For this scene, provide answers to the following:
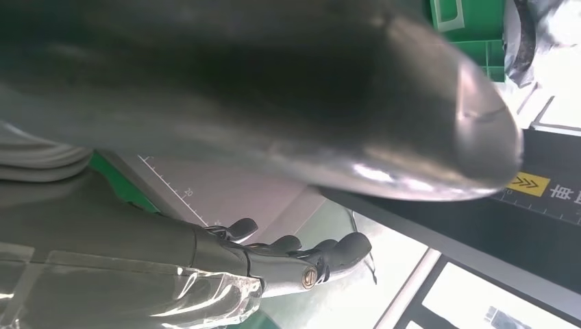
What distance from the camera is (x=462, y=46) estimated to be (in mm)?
452

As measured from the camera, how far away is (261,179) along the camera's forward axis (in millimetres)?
292

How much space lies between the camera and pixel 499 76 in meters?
0.444
